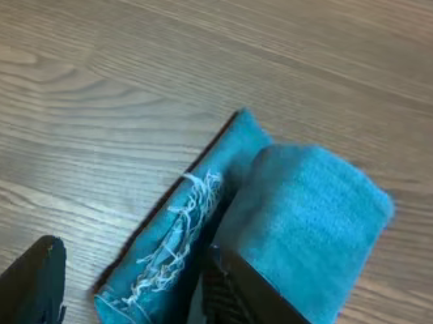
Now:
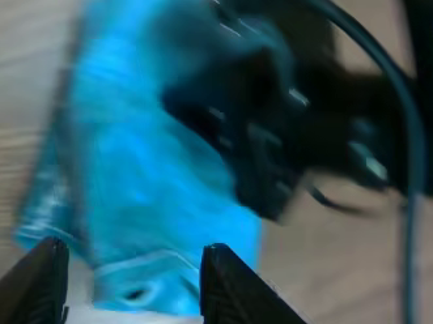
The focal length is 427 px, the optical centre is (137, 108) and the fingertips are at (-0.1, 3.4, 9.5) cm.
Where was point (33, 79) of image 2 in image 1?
[150, 177]
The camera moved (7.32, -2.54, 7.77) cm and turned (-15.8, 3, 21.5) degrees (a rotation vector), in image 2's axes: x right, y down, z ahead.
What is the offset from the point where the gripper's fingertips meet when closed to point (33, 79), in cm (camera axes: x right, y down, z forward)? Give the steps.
In image 1: (150, 177)
Lens distortion: small
With the camera's turn undone = (150, 177) rotated by (15.8, -3, -21.5) degrees = (130, 56)
Parallax in x = 130 - 33 = 97 px
Pixels from centre = 130 - 137 = -7 px
Depth = (focal length * move right - pixels from centre * move ahead) / parallax = (427 * 7.32 - (-7) * 7.77) / 97 = (3125.64 - (-54.39)) / 97 = 3180.03 / 97 = 32.8 cm
Right of the camera = (x - centre x) * depth / focal length = (33 - 137) * 32.8 / 427 = -8.0 cm
Down from the camera = (y - centre y) * depth / focal length = (79 - 108) * 32.8 / 427 = -2.2 cm
From the fingertips = (right, down, depth) - fingertips = (-8.0, -2.2, 32.8) - (-0.1, 3.4, 9.5) = (-7.9, -5.6, 23.3) cm
Between the fingers? no
